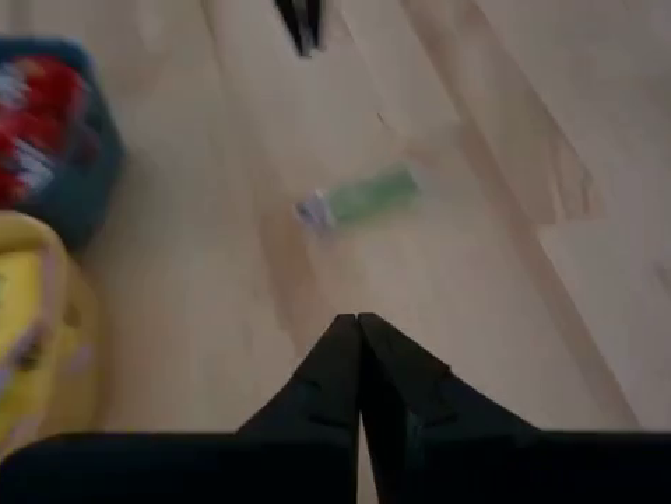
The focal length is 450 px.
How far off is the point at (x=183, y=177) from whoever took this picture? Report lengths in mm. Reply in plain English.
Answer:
The z-distance from the camera to the point at (x=183, y=177) is 259 mm.
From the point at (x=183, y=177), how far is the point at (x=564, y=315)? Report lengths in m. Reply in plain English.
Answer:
The direct distance between the point at (x=183, y=177) and the point at (x=564, y=315) works out to 0.215 m.
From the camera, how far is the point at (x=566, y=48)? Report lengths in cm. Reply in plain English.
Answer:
The camera sees the point at (x=566, y=48) at a depth of 30.0 cm.
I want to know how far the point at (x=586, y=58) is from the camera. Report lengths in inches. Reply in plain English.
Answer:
The depth of the point at (x=586, y=58) is 11.6 in.
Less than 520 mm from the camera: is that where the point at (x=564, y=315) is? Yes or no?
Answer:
yes
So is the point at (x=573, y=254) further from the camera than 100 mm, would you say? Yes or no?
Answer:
yes
